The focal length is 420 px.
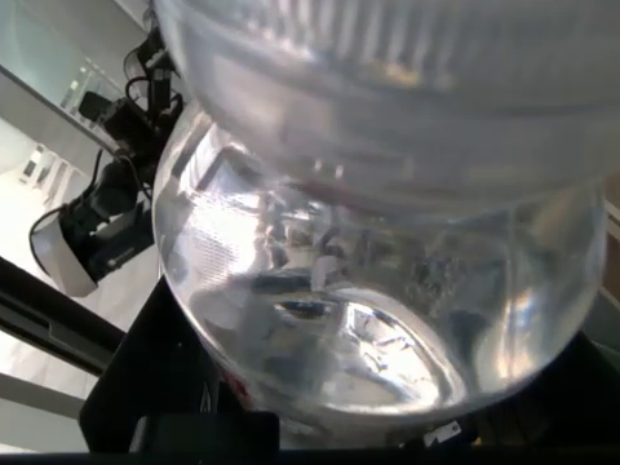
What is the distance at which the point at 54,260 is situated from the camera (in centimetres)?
56.0

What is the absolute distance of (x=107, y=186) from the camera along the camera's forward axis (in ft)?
1.823

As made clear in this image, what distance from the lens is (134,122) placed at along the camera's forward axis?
53.5 centimetres

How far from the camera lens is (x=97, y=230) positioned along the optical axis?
1.926 ft

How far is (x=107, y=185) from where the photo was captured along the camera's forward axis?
0.555 m

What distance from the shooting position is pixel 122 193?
1.848 feet

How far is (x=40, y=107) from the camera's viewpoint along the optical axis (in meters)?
1.714
